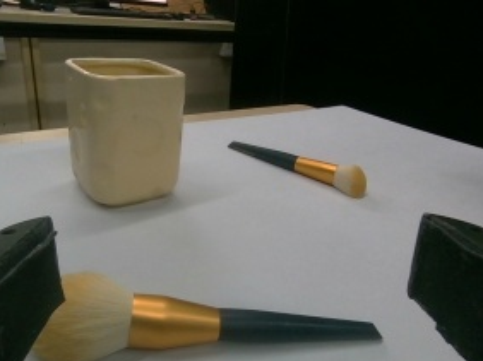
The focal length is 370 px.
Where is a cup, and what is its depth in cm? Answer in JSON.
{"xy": [125, 91], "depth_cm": 26.9}
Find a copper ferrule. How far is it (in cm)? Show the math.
Pixel: (175, 322)
Edges: (132, 321), (220, 321)
Span in the image = 220 - 132 = 88 px
True span ≈ 4.5 cm
Depth = focal length * true span / span in the image = 370 * 4.5 / 88 = 18.9 cm
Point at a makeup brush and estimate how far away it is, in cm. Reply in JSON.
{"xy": [107, 320], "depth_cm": 17.4}
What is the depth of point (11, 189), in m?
0.331
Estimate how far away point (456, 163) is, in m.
0.496
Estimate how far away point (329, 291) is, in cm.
24.8
